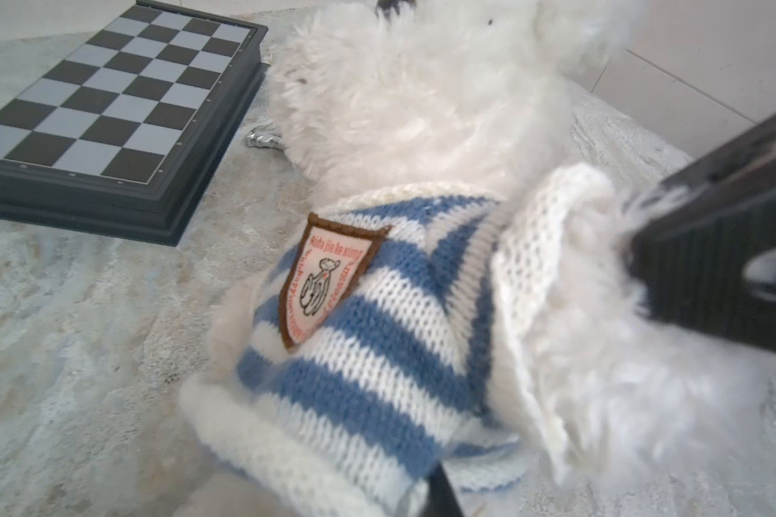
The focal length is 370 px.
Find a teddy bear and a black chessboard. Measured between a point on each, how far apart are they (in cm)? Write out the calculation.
Teddy bear: at (441, 331), depth: about 6.8 cm
Black chessboard: at (97, 154), depth: about 24.2 cm
Difference across the image: about 21.5 cm
Depth difference = 24.2 - 6.8 = 17.4 cm
Distance = sqrt(difference across the image^2 + depth difference^2) = sqrt(21.5^2 + 17.4^2) = 27.7 cm
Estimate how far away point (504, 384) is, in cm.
5.9
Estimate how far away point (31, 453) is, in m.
0.175
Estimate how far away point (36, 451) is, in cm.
17.5
